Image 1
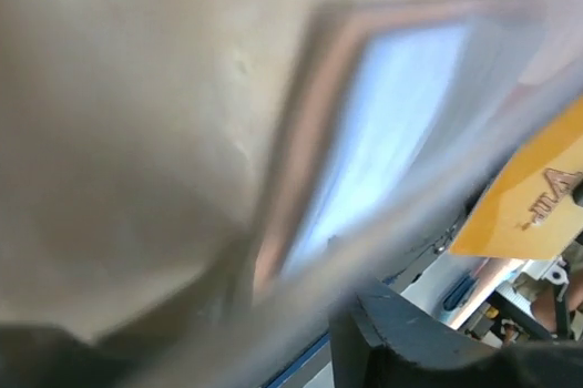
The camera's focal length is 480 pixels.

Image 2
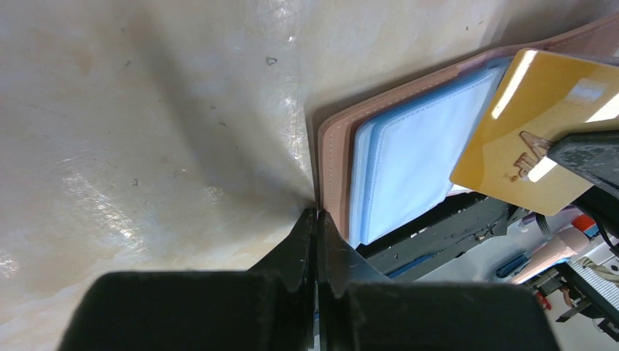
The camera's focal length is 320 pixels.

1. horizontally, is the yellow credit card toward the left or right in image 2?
right
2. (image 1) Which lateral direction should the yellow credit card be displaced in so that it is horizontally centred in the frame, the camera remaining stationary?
left
